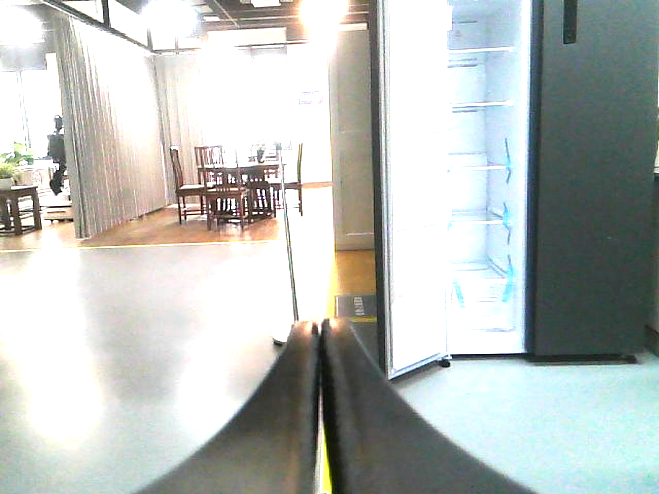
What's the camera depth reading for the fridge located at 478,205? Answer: 2.73 m
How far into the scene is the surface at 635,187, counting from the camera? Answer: 2.15 m
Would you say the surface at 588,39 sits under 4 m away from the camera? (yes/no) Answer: yes
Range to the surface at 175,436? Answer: 1.85 m
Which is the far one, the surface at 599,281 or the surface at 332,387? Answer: the surface at 599,281
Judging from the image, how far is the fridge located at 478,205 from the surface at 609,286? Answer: 0.75 m
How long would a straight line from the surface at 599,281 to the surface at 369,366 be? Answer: 2.45 m
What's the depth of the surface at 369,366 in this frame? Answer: 0.09 m
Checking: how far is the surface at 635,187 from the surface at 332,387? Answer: 2.45 m
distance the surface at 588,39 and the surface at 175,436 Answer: 2.21 m
